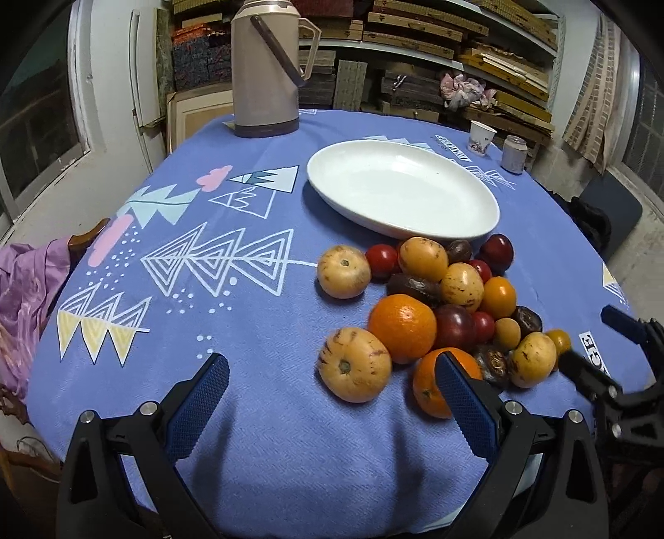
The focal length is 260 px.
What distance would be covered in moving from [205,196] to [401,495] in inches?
15.15

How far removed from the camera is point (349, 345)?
142mm

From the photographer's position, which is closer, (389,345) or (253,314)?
(389,345)

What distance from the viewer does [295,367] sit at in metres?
0.168

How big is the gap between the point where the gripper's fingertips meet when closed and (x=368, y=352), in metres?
0.021

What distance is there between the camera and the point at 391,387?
6.40 inches

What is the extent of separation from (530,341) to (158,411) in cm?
22.3

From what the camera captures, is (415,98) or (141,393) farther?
(415,98)

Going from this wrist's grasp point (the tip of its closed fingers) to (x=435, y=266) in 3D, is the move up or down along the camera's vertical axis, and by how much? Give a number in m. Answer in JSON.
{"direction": "up", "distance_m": 0.047}

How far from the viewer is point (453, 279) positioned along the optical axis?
0.184m

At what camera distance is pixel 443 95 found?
3.555ft

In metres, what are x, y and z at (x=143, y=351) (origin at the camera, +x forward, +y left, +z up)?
(0.160, 0.153, -0.056)

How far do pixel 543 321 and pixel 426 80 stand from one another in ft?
5.004

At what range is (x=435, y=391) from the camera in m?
0.127

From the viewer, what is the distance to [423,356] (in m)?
0.156

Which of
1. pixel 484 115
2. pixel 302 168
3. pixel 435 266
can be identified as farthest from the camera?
pixel 484 115

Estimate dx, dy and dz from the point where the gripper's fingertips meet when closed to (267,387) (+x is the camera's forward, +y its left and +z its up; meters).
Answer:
(0.025, 0.043, -0.035)

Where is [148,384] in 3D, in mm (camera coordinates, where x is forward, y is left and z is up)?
(143, 138, -76)

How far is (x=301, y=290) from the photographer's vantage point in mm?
213

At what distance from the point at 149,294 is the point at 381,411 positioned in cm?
22.1

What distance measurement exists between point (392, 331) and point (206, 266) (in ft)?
0.589

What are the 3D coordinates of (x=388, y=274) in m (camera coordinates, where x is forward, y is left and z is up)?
(0.214, -0.047, 0.007)

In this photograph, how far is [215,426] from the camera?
0.435 ft

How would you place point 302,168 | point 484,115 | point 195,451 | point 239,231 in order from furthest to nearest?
point 484,115
point 302,168
point 239,231
point 195,451

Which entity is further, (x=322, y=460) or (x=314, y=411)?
(x=314, y=411)

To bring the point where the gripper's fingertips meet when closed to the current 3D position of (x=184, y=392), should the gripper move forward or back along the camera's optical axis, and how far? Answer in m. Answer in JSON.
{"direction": "back", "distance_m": 0.055}

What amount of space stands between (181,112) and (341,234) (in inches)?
61.31
